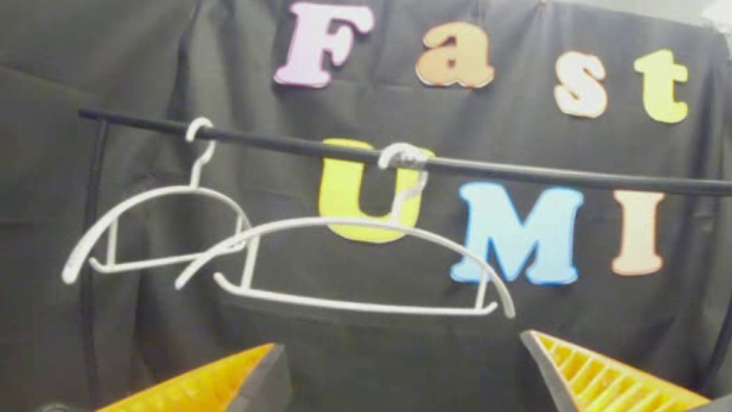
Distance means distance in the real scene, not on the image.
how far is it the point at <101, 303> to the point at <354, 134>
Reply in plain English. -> Roughly 0.951 m.
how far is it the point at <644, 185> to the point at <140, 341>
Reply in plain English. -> Roughly 1.354 m.
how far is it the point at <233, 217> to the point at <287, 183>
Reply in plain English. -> Roughly 0.198 m.
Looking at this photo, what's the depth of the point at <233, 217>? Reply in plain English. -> 1.265 m or so.
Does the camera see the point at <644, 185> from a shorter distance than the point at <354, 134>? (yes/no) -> yes
